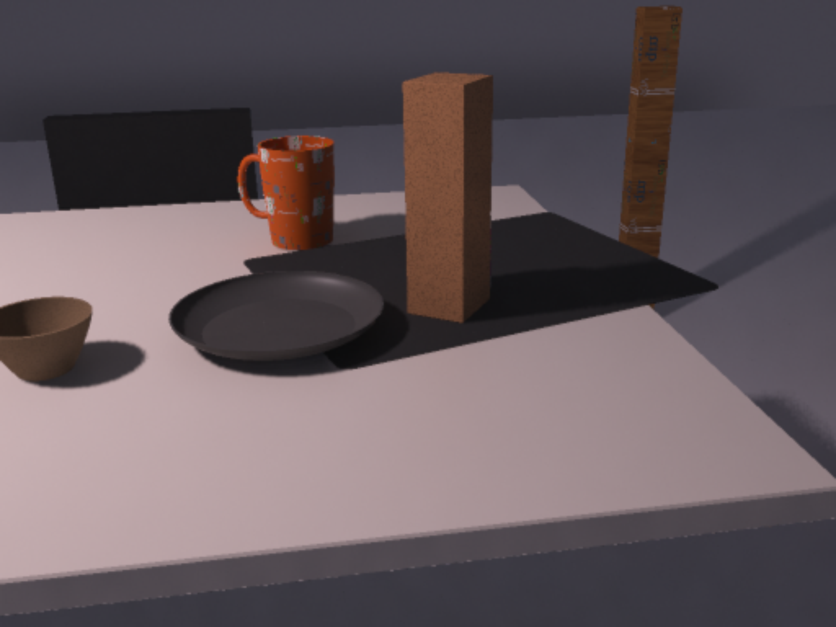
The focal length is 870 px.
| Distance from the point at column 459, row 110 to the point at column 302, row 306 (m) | 0.27 |
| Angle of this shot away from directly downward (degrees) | 67 |
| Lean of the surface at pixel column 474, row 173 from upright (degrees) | 0 |
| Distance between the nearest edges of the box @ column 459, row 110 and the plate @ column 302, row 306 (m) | 0.03 |
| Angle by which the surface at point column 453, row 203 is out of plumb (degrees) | 0 |
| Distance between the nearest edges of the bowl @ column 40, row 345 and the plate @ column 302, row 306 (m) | 0.07 |
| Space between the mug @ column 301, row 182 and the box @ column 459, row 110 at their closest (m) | 0.21 |
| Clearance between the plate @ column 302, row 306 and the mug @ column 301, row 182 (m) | 0.15 |
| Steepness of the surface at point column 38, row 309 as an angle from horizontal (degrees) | 71 |
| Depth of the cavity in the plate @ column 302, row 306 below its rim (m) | 0.02 |
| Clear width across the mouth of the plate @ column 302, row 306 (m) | 0.21 |
